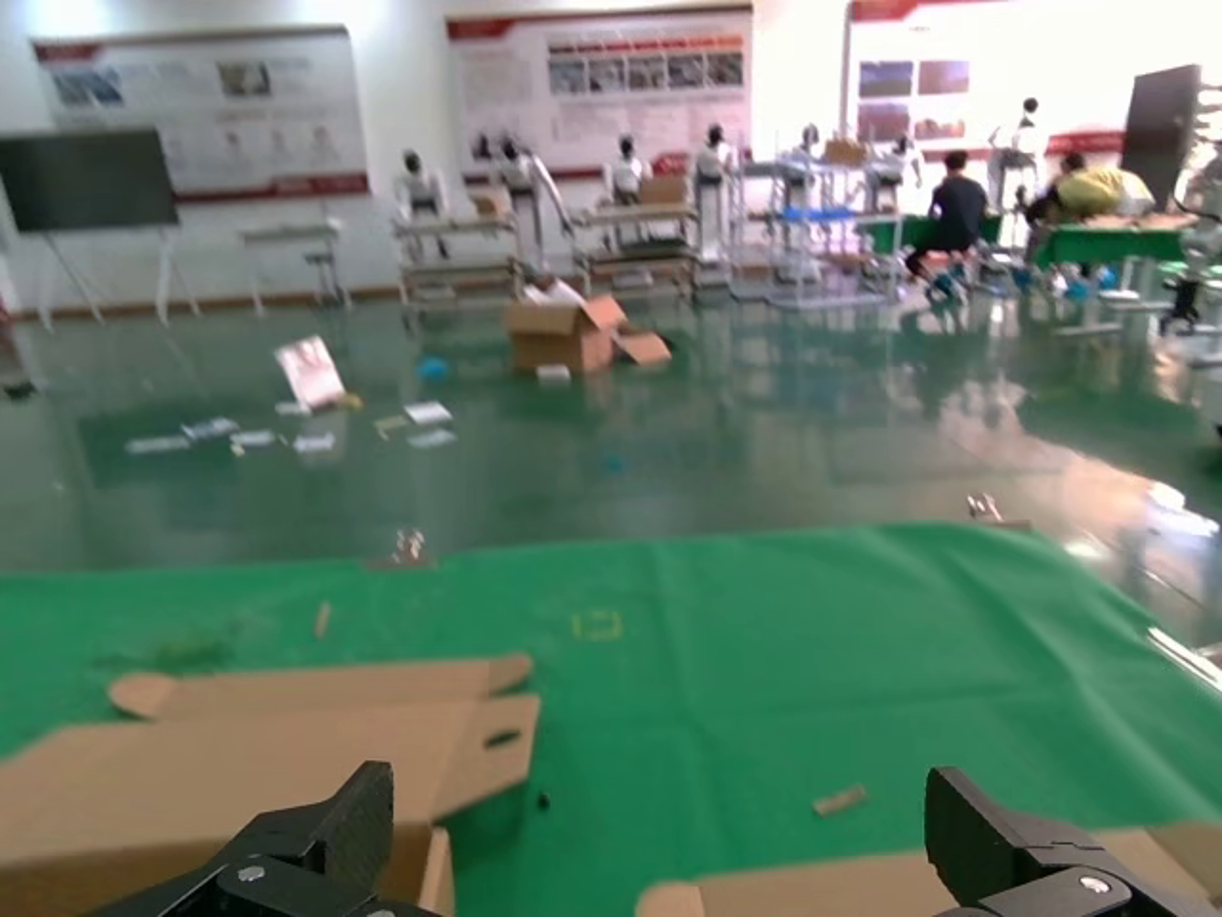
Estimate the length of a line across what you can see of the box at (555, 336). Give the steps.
True span ≈ 59.2 cm
Endpoints: (511, 340), (612, 333)
Span in pixels = √((612 - 511)² + (340 - 333)²) = 101 px
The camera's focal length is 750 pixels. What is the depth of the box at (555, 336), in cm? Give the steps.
Distance from the camera = focal length × true span / span in pixels = 750 × 59.2 / 101 = 439.6 cm
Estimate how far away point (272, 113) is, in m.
6.299
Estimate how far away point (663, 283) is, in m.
7.074
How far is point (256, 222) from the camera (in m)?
6.675
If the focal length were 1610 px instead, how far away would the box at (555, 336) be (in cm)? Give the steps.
Distance from the camera = focal length × true span / span in pixels = 1610 × 59.2 / 101 = 943.7 cm
